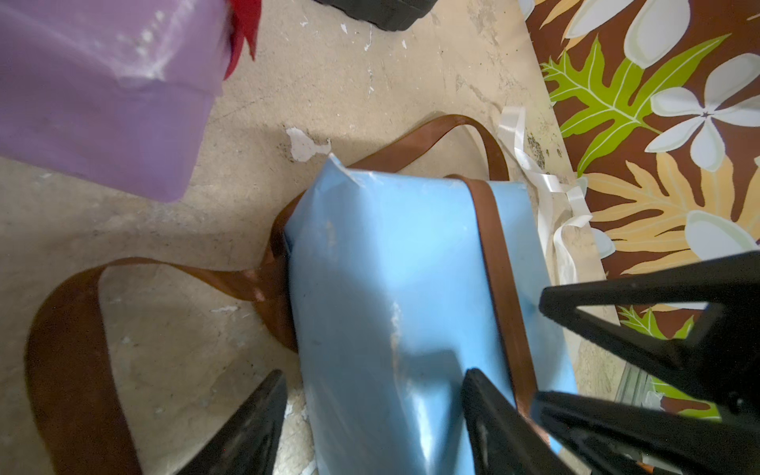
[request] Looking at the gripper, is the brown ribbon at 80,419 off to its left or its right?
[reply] left
